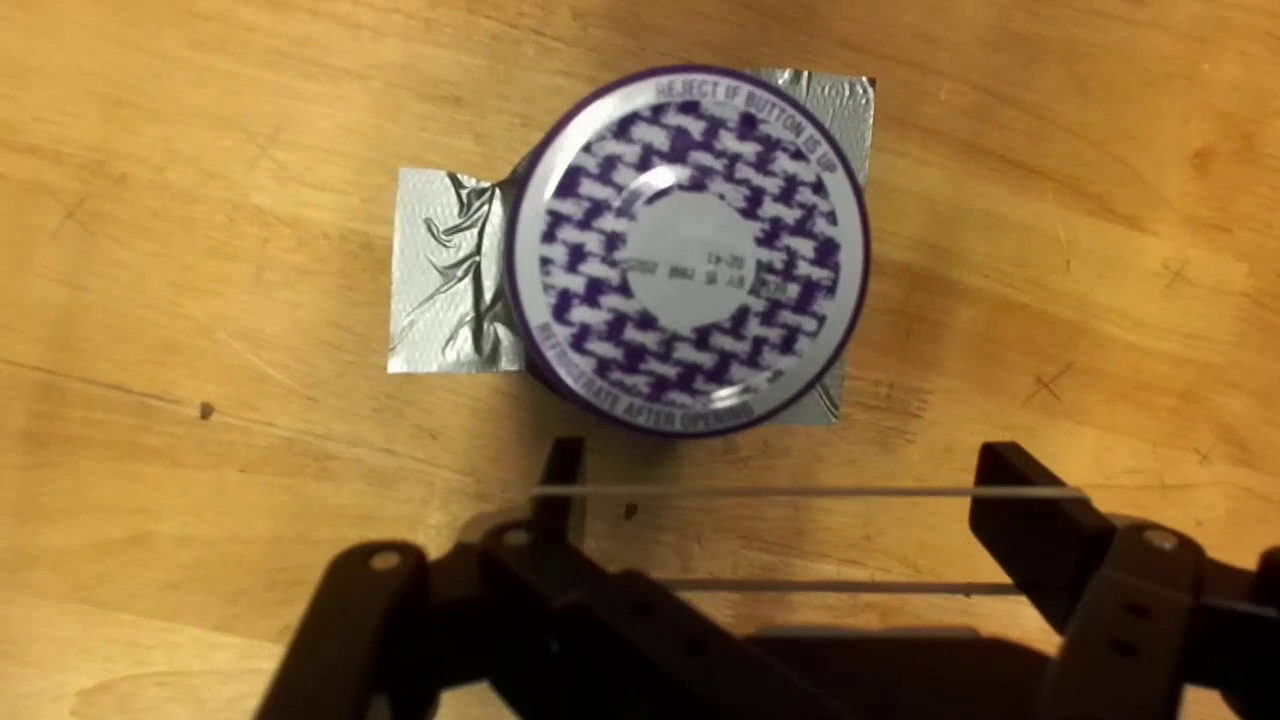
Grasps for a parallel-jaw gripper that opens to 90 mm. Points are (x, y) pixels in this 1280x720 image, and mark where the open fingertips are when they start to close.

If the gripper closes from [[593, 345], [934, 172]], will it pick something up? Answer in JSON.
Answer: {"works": false, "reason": "finger_hits_object"}

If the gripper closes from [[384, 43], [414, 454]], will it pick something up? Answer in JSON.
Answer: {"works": false, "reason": "misses"}

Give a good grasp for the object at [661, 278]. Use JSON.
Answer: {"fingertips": [[641, 51], [696, 455]]}

